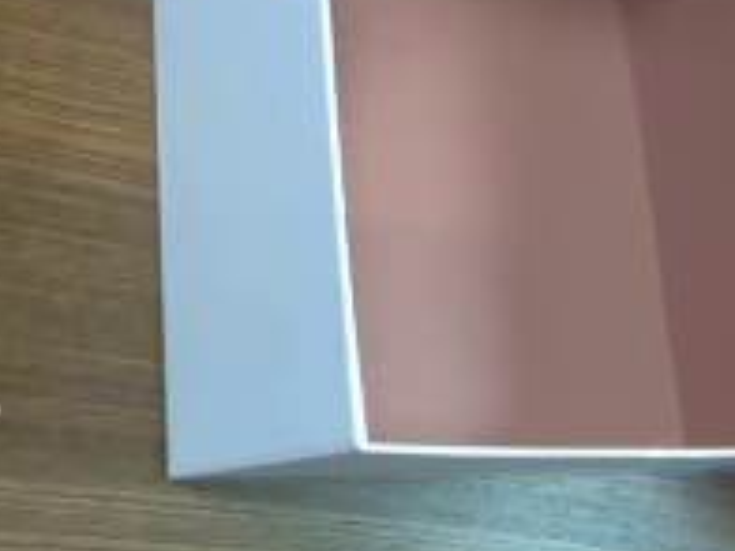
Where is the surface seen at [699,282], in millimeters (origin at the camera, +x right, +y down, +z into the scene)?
(107, 2, 416)

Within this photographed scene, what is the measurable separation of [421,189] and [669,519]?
0.134 meters

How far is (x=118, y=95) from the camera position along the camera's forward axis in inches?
13.18

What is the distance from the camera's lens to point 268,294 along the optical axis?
0.905ft

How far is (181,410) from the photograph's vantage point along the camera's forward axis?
12.41 inches

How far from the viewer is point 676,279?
0.425 metres

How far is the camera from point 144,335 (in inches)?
12.75

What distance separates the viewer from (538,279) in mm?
403

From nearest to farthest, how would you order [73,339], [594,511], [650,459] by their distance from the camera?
1. [73,339]
2. [650,459]
3. [594,511]

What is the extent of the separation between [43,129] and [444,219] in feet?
0.432

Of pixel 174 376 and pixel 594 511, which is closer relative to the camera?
pixel 174 376

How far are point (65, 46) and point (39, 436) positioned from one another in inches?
4.24

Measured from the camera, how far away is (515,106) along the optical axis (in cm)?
41.5

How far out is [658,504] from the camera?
41.0 cm

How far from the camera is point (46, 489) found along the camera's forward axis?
0.984 feet

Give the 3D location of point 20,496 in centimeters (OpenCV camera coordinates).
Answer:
(-8.6, 5.5, 29.6)

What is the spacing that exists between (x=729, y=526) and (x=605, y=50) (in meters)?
0.168

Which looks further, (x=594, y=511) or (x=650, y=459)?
(x=594, y=511)

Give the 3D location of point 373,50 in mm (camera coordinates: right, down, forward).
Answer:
(1, -72, 387)

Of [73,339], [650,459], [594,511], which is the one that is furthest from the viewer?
[594,511]

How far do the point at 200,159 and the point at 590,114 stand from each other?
0.569 feet

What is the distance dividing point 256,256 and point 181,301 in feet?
0.151
